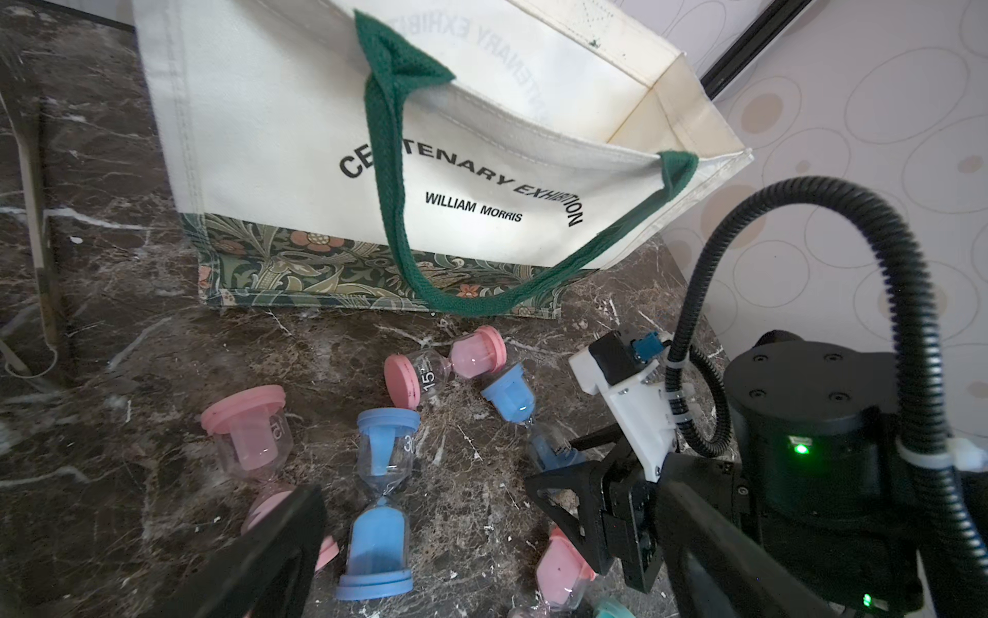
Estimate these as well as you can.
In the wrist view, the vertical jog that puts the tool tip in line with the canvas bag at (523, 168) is 6.4 cm up.
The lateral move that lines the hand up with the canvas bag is 2.0 cm to the right.
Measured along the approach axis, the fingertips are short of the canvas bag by 15.4 cm.
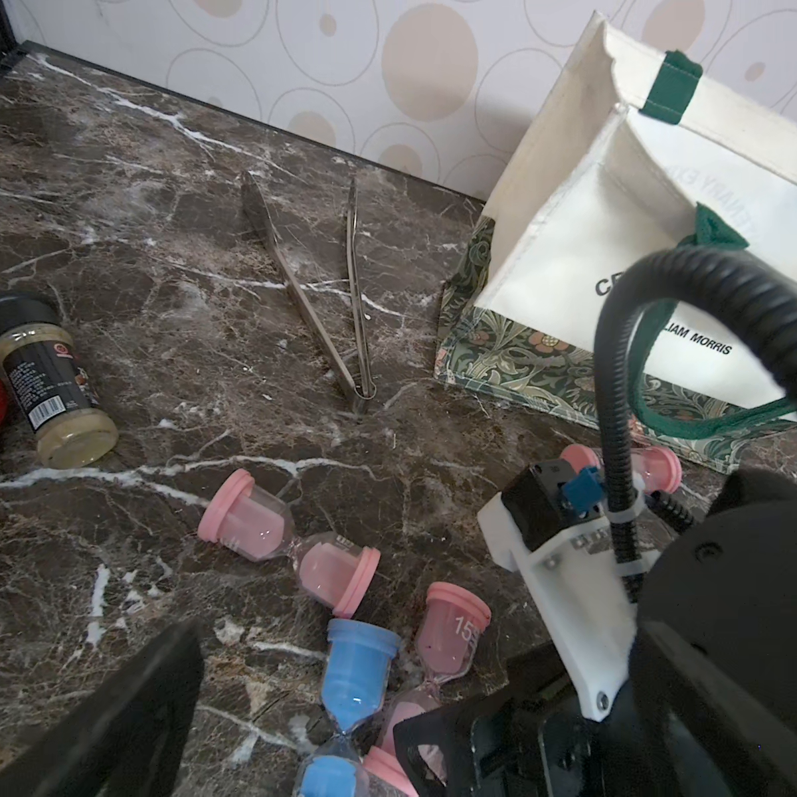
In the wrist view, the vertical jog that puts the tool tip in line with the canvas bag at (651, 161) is 8.5 cm up.
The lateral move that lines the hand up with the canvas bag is 12.1 cm to the right.
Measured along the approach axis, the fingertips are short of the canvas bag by 19.1 cm.
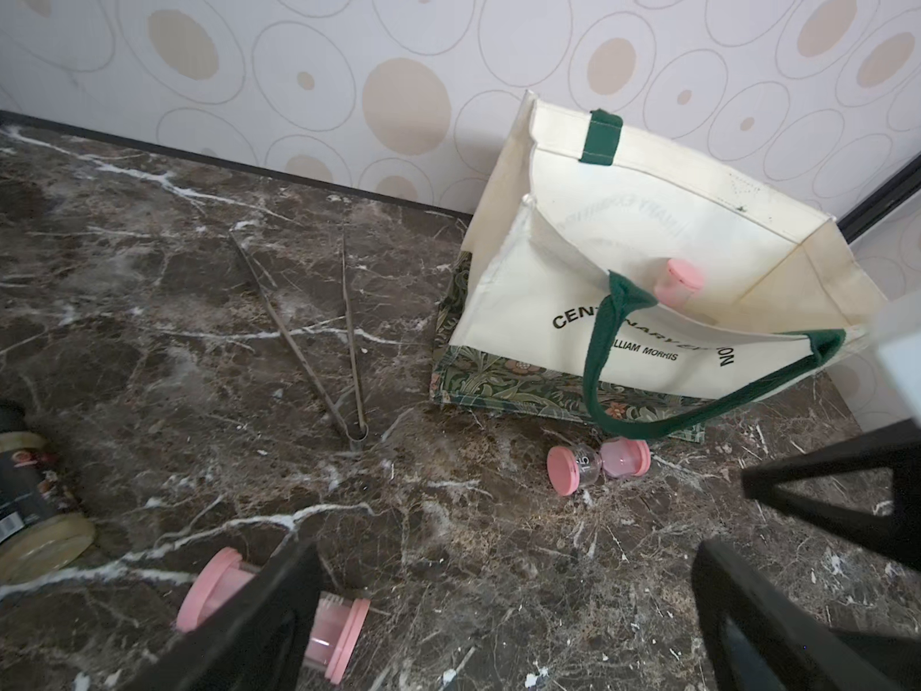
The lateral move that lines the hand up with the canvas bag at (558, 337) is 4.4 cm to the right.
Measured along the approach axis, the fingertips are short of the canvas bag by 22.9 cm.
